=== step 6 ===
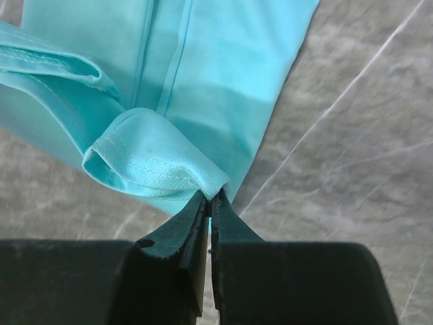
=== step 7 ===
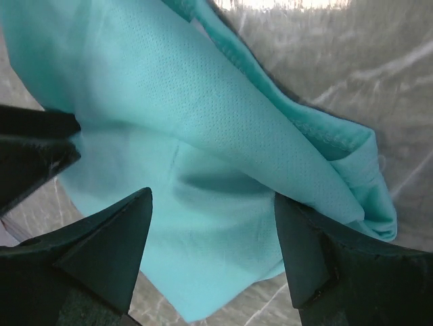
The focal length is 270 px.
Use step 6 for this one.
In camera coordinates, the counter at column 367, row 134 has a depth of 217 millimetres.
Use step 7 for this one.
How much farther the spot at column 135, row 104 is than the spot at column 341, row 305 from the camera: 77 millimetres.
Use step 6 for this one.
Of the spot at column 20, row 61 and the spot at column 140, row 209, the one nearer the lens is the spot at column 20, row 61.
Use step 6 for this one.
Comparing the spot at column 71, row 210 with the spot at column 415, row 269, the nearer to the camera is the spot at column 415, row 269.
